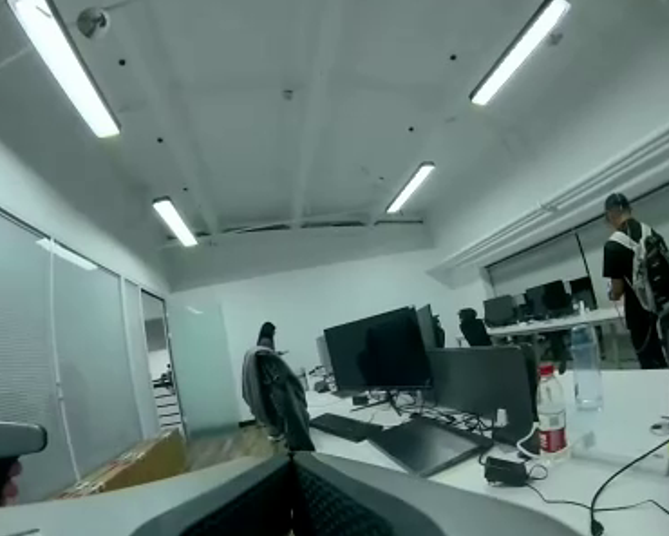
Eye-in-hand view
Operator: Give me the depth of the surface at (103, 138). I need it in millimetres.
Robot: In camera coordinates, the surface at (103, 138) has a depth of 2321mm.
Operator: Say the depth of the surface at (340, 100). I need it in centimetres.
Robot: The distance from the camera to the surface at (340, 100) is 283.0cm.
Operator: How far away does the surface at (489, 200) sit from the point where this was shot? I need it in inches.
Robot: From the viewpoint of this photo, the surface at (489, 200) is 161.6in away.
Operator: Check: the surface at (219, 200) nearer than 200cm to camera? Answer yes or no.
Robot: No
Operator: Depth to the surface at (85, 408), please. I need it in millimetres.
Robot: From the lens, the surface at (85, 408) is about 1420mm away.
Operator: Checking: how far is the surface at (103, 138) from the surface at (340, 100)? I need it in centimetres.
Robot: The Euclidean distance from the surface at (103, 138) to the surface at (340, 100) measures 262.7cm.
